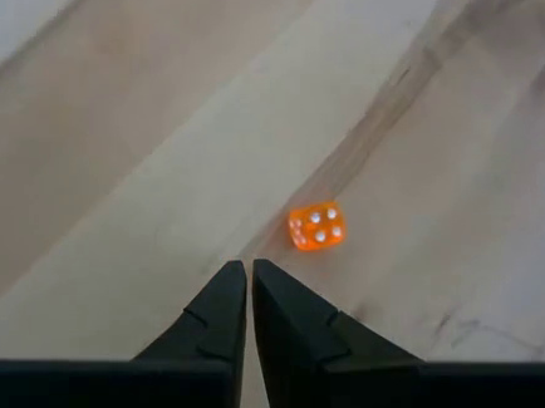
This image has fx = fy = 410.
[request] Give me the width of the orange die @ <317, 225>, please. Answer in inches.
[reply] About 0.7 inches
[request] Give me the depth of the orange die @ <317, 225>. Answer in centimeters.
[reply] About 13.5 centimeters
